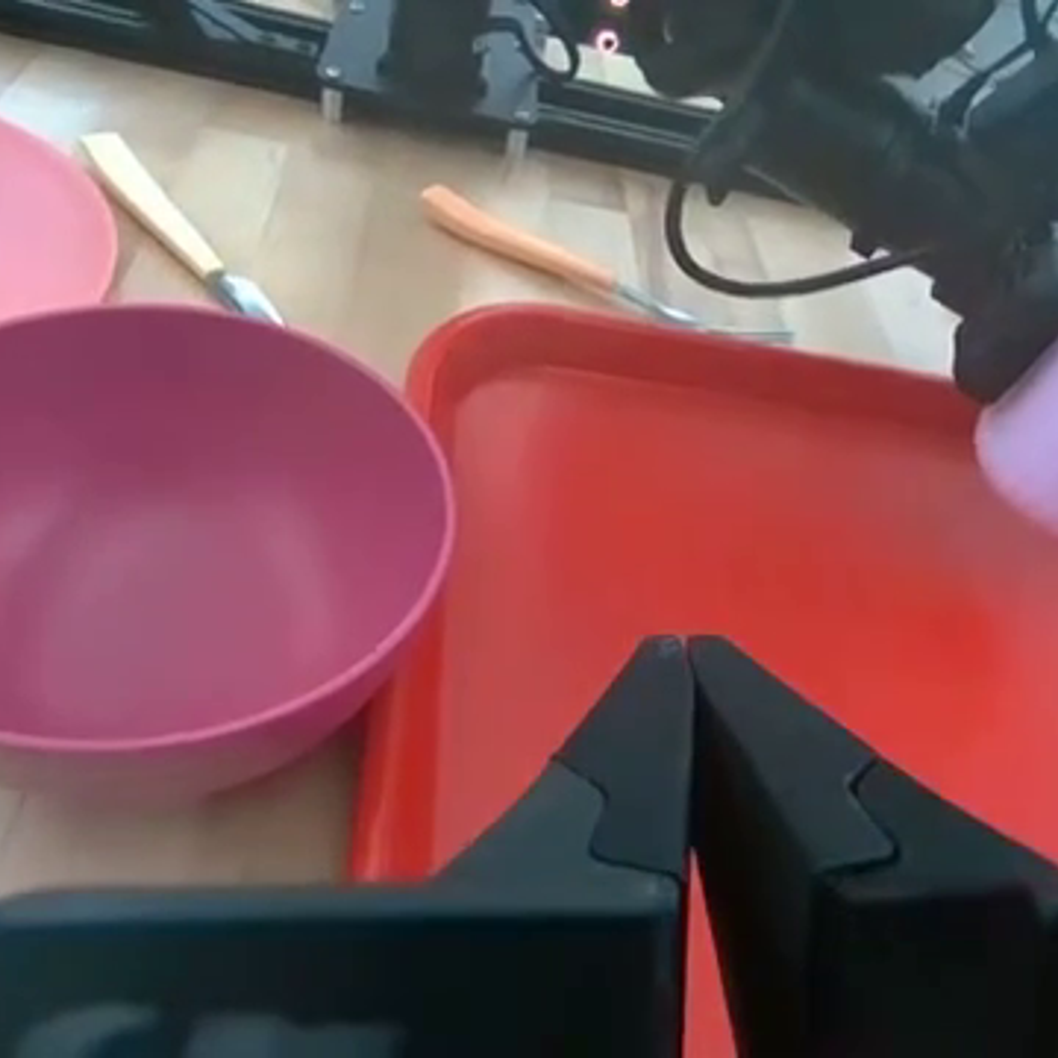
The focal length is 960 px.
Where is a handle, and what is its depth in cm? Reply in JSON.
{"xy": [456, 216], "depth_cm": 48.8}
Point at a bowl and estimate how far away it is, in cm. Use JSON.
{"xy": [113, 533], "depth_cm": 28.9}
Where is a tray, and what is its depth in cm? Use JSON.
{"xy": [718, 486], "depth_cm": 40.9}
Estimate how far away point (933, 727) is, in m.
0.346
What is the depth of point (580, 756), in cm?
7.3
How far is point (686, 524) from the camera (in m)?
0.387
